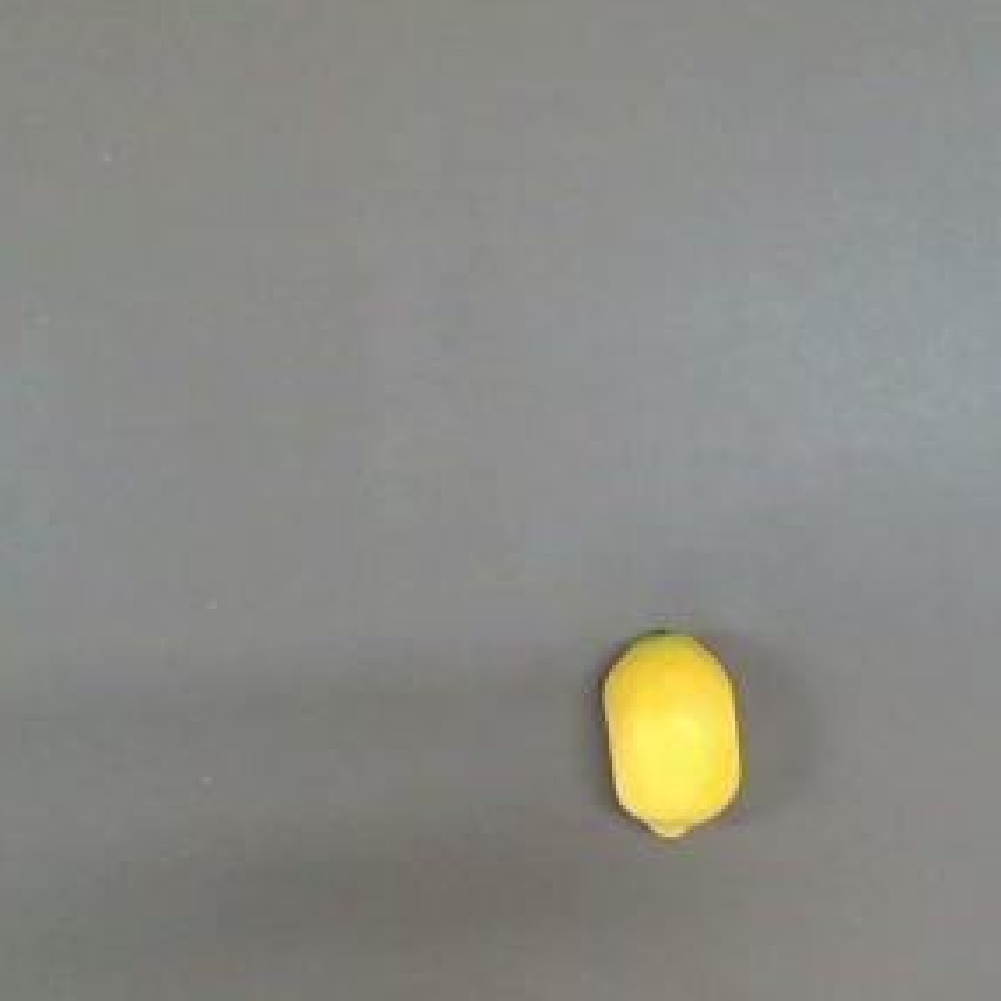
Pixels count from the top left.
Input: Can you estimate how long the lemon is (mm)? Reply in plain English.
Output: Probably 86 mm.
Input: Quick one: is the lemon under 43 mm wide?
Output: No.
Input: How far back from the lens is the lemon (mm)? Reply in plain English.
Output: I'd estimate 570 mm.
